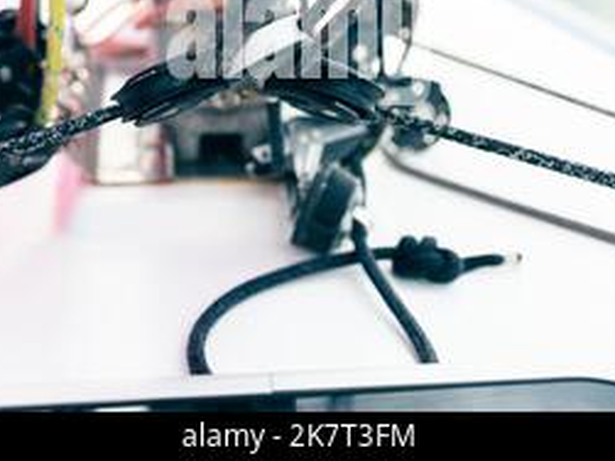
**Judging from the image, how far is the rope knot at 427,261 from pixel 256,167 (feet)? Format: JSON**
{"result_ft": 0.7}

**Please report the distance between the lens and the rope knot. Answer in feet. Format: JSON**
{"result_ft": 3.7}

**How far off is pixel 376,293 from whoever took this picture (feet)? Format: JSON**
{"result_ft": 3.7}

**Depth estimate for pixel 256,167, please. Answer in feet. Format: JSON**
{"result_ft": 4.1}

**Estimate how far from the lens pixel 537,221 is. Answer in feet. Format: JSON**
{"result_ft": 4.0}

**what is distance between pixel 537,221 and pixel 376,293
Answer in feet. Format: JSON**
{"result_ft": 0.6}

